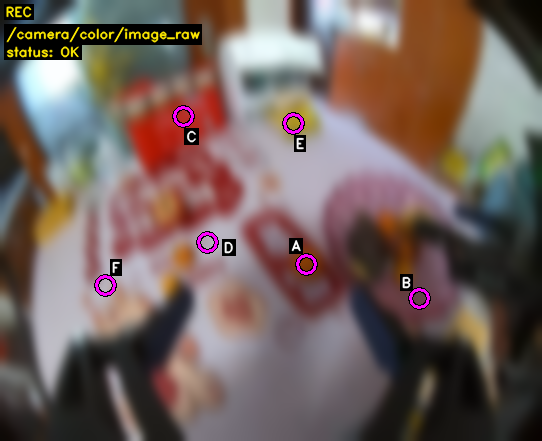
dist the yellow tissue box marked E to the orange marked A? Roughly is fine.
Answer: About 392 millimeters
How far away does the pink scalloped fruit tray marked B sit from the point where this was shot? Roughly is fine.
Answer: About 246 millimeters
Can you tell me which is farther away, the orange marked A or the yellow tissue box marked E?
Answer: The yellow tissue box
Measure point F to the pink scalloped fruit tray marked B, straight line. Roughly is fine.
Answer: About 553 millimeters
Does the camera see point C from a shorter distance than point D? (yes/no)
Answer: No
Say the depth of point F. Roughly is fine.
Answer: About 301 millimeters
